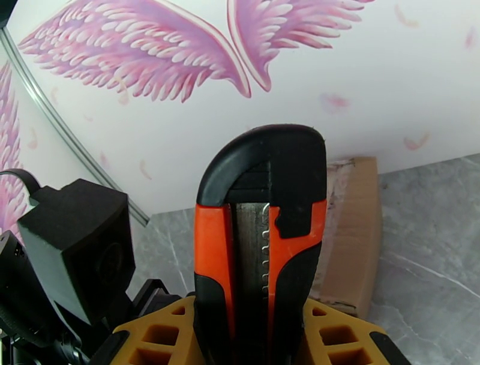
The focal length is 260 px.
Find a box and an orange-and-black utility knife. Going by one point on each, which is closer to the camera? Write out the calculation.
Box: at (344, 281), depth ≈ 24.8 cm
Orange-and-black utility knife: at (262, 196), depth ≈ 6.5 cm
Comparison: 6.5 < 24.8
Closer to the camera: orange-and-black utility knife
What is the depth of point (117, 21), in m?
0.393
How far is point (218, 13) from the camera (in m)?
0.366
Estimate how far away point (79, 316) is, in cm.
7.0
